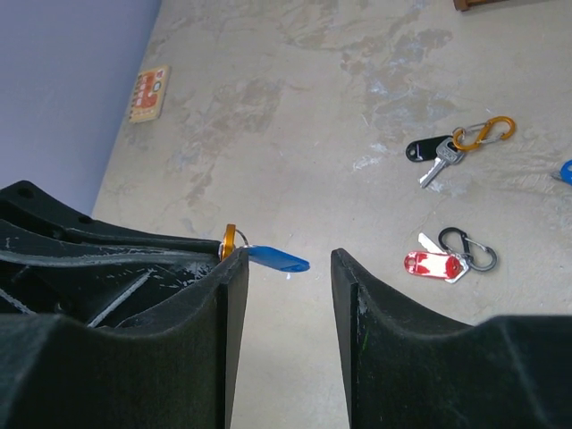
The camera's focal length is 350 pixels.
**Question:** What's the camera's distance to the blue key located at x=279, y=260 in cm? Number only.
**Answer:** 18.8

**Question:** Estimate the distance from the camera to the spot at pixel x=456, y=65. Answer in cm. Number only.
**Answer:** 35.1

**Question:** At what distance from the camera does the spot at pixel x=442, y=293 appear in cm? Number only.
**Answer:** 31.1

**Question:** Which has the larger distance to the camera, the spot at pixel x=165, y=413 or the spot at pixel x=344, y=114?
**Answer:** spot at pixel x=344, y=114

